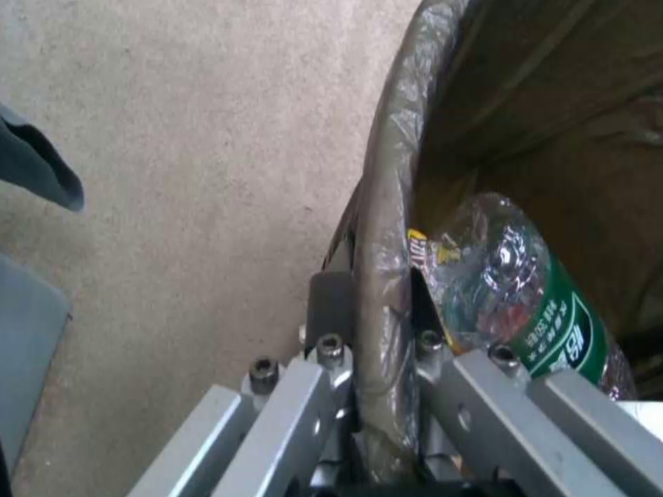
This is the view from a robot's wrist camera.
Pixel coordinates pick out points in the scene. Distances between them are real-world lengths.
The vector from the spot at pixel column 362, row 52 to the spot at pixel column 164, row 281 has a length of 35.4 cm.
The depth of the spot at pixel column 100, row 69 is 42.4 cm.
Judging by eye, the spot at pixel column 164, row 281 is 37.6 cm from the camera.
The spot at pixel column 119, row 249 lies at roughly 37.7 cm from the camera.
Relative to the camera, the spot at pixel column 291, row 138 sits at a depth of 44.6 cm.
